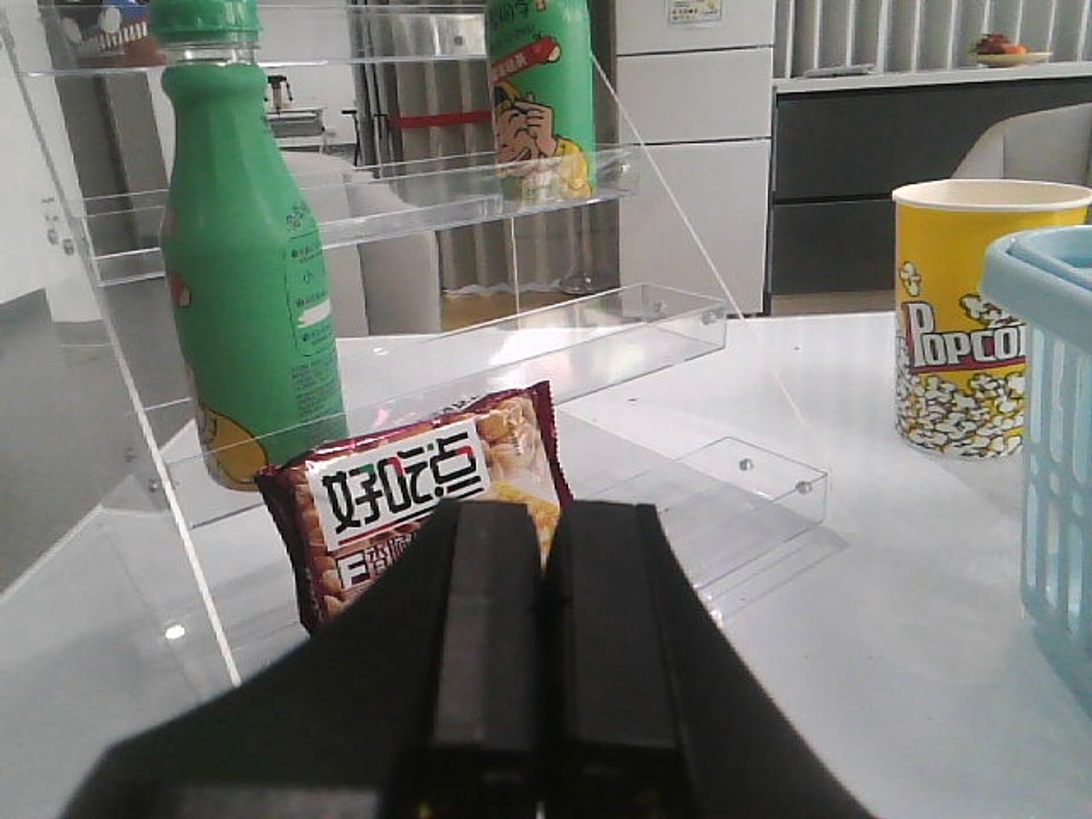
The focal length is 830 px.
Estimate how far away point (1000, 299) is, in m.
0.343
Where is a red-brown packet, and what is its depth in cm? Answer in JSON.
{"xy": [420, 488], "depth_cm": 36.1}
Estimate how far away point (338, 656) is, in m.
0.078
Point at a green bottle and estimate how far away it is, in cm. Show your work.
Location: (246, 272)
Endpoints: (163, 252), (315, 224)
Size in the image = sqrt((315 - 163)^2 + (252 - 224)^2) = 155 px
Physical size ≈ 6.2 cm
Distance = focal length * physical size / size in the image = 830 * 6.2 / 155 = 33.2 cm
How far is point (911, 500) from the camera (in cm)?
53.2
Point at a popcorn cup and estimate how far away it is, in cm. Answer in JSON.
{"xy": [964, 316], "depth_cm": 54.3}
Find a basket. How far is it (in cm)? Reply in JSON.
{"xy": [1057, 427], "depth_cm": 35.1}
